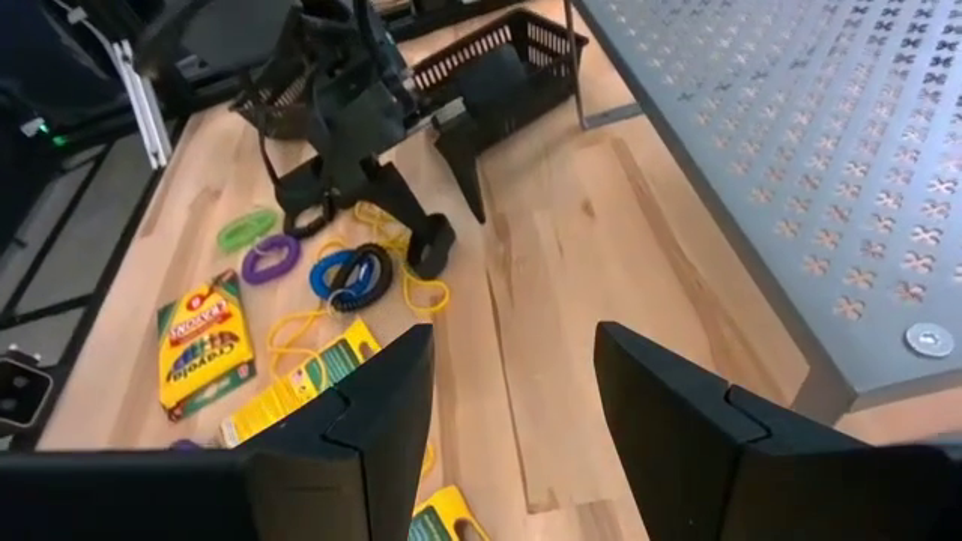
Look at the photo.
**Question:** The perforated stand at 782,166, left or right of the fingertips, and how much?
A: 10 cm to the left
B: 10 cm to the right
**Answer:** B: 10 cm to the right

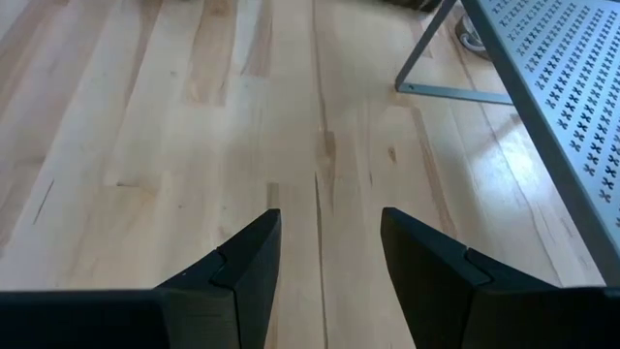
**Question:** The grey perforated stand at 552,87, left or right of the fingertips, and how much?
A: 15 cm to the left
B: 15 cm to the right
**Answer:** B: 15 cm to the right

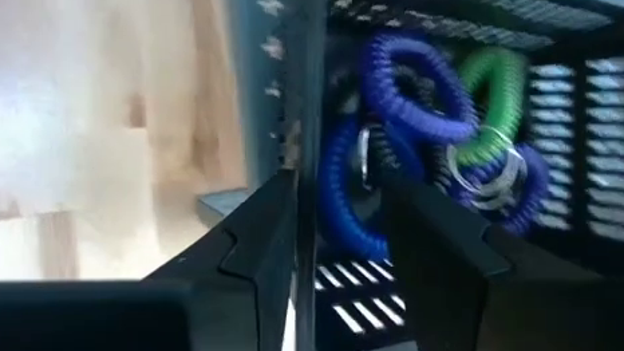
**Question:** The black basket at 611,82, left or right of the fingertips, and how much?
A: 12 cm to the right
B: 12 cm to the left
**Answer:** A: 12 cm to the right

